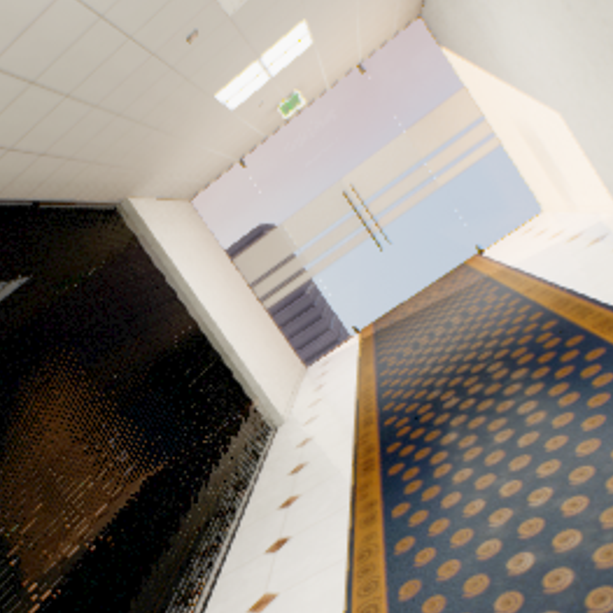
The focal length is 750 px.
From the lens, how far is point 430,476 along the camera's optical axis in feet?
13.6

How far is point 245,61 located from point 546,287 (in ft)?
10.3

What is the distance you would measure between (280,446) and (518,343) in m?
2.67

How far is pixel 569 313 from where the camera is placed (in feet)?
18.1

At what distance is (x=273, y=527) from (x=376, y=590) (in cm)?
185

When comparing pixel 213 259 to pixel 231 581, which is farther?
pixel 213 259

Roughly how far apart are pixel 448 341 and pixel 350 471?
226 centimetres

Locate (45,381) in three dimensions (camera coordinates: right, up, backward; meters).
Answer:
(-1.65, -0.48, -4.48)

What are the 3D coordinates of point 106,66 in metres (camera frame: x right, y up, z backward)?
(-1.24, 1.40, -4.66)

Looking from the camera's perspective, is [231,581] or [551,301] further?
[551,301]

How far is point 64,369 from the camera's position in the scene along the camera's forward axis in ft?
15.7

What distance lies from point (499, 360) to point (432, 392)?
548 mm

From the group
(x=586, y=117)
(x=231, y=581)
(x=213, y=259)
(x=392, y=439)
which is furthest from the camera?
(x=213, y=259)

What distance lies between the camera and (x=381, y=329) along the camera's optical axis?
10153mm

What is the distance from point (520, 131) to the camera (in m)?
9.47

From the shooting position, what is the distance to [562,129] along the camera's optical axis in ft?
25.9

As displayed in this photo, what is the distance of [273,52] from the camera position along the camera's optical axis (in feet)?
23.5

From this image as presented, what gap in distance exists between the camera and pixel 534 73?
766 cm

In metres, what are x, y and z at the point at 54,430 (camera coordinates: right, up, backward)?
(-1.50, -0.74, -4.19)

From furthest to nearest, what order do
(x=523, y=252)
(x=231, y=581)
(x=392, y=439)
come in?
(x=523, y=252), (x=392, y=439), (x=231, y=581)

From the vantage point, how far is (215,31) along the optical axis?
18.2ft

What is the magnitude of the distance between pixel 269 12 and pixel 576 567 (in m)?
4.76
